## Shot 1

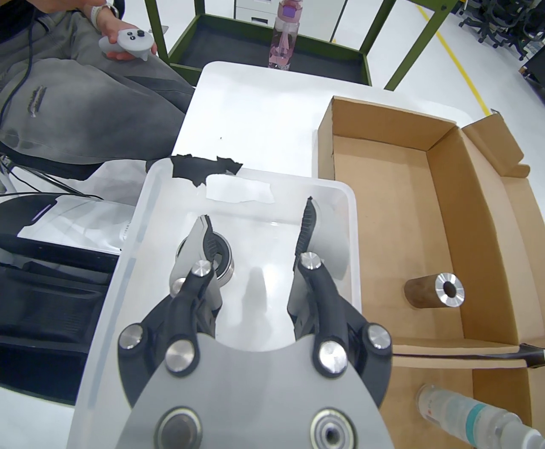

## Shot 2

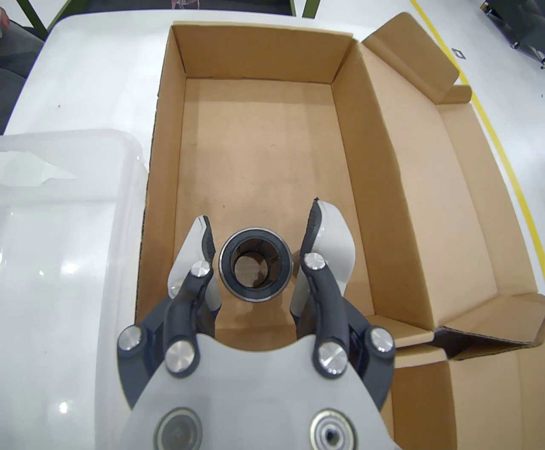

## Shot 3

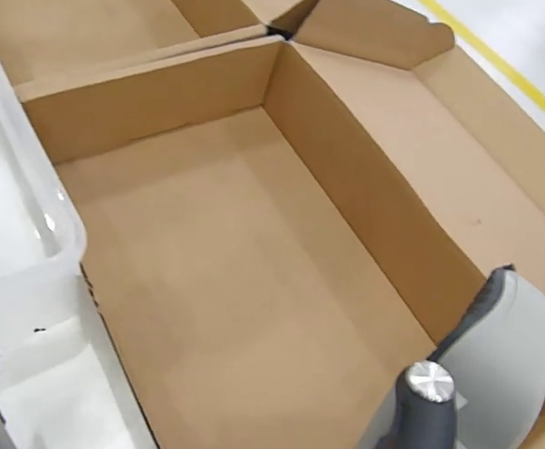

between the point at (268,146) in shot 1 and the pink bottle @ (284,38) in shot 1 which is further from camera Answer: the pink bottle @ (284,38) in shot 1
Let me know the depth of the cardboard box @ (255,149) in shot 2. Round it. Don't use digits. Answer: twenty-five centimetres
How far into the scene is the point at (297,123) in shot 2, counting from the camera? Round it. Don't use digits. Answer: twenty-seven centimetres
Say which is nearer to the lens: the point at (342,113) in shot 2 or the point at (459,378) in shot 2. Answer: the point at (459,378) in shot 2
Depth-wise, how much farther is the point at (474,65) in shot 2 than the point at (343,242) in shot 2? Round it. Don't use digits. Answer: one hundred thirty-nine centimetres
